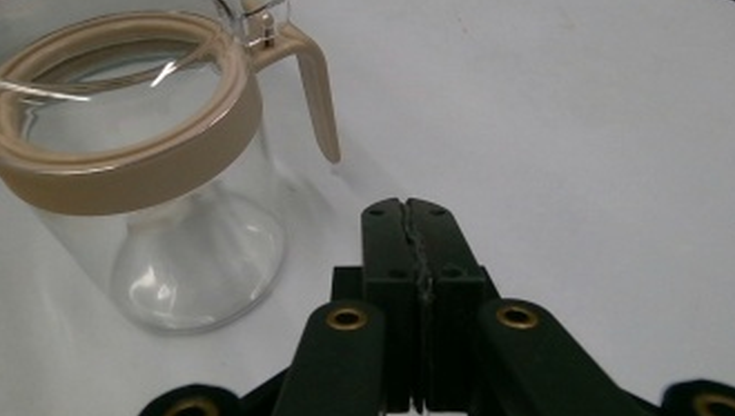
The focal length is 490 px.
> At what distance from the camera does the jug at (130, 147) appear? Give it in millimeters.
121 millimeters.
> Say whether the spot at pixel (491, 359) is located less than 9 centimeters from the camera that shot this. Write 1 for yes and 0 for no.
1
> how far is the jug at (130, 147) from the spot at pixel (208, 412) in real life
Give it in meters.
0.086 meters.
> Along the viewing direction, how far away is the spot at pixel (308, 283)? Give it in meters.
0.202 meters.
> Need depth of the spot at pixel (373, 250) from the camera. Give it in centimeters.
8.6 centimeters.
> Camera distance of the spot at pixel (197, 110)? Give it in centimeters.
13.8 centimeters.
